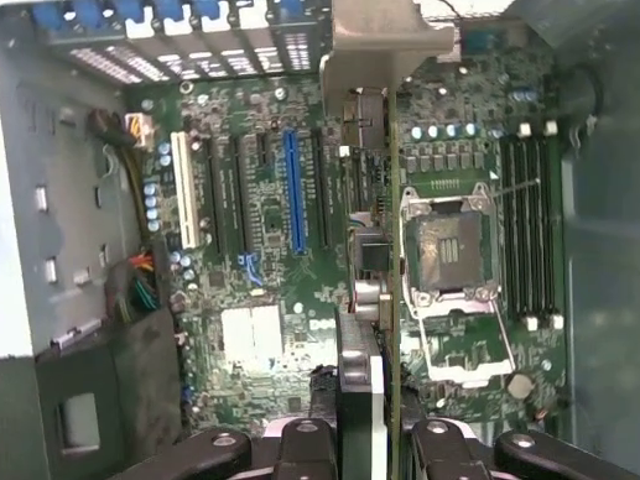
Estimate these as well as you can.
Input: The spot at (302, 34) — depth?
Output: 11.0 inches.
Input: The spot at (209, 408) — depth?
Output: 15.5 inches.
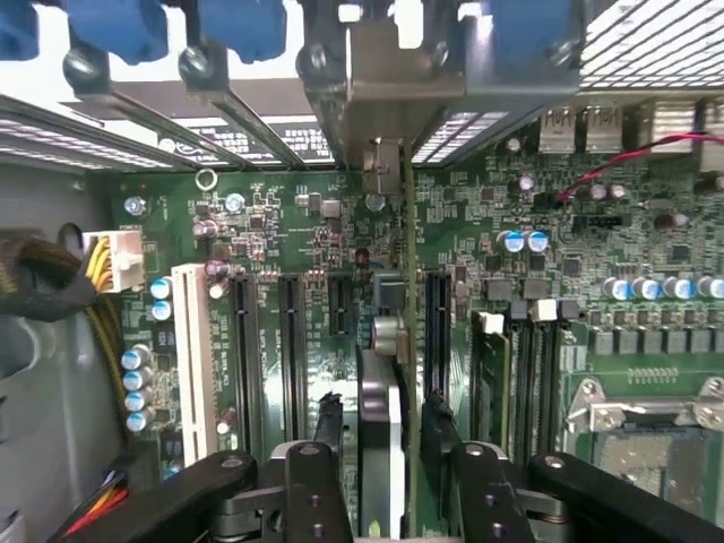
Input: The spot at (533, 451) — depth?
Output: 7.7 inches.
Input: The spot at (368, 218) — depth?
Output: 7.3 inches.
